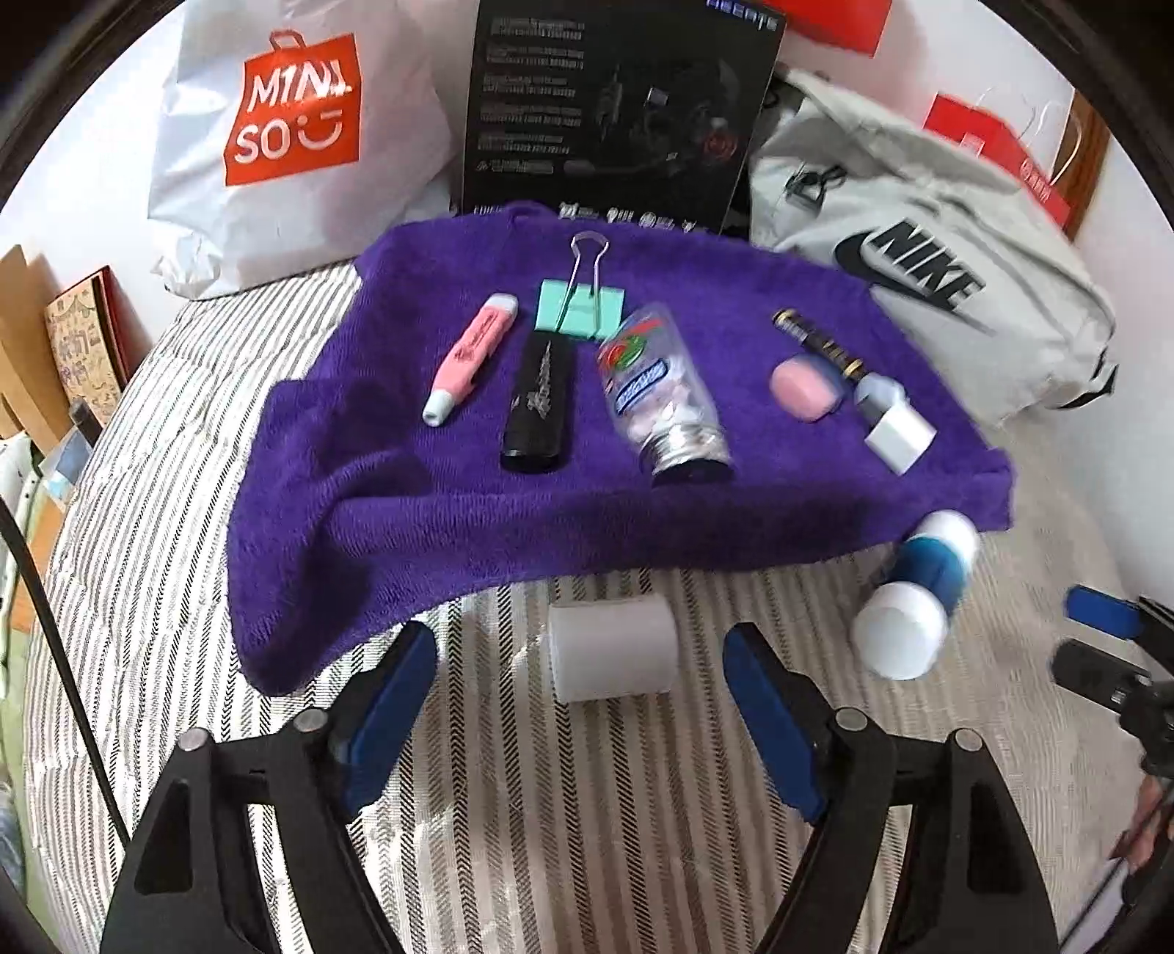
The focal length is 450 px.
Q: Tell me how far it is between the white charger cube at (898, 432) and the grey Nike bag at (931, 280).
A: About 0.175 metres apart.
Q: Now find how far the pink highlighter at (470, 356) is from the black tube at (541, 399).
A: Around 0.039 metres.
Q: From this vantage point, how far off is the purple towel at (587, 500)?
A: The camera is 0.122 metres from the purple towel at (587, 500).
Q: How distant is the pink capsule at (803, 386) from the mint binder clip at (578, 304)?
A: roughly 0.118 metres
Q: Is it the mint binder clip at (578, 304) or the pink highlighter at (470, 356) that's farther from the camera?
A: The mint binder clip sits farther back.
